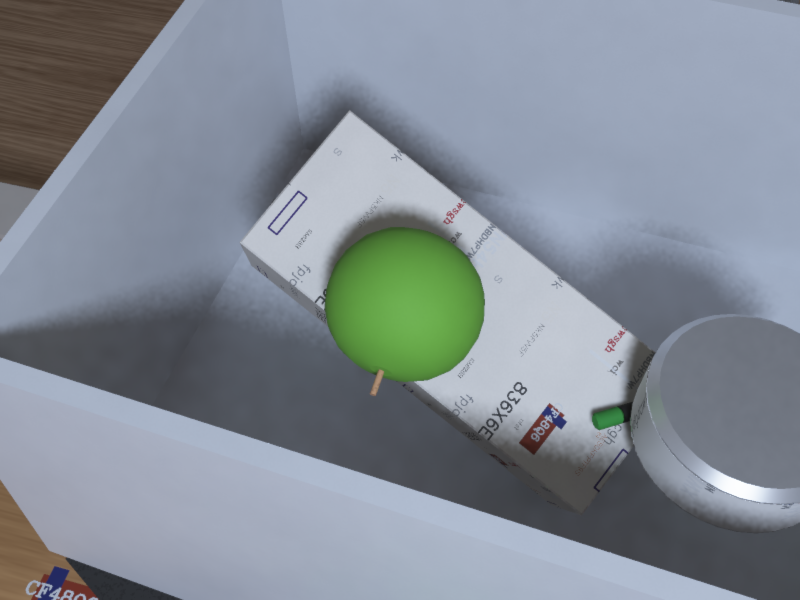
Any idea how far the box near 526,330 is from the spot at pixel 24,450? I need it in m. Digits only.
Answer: 0.212
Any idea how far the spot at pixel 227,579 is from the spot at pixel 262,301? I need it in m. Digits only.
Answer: 0.191
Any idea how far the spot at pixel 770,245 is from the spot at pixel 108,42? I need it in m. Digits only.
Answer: 1.695
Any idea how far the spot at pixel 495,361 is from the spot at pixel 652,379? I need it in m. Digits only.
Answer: 0.070
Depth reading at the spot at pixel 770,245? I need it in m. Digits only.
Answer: 0.614
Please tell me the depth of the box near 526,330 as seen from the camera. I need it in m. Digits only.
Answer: 0.471
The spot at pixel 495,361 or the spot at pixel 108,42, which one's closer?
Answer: spot at pixel 495,361
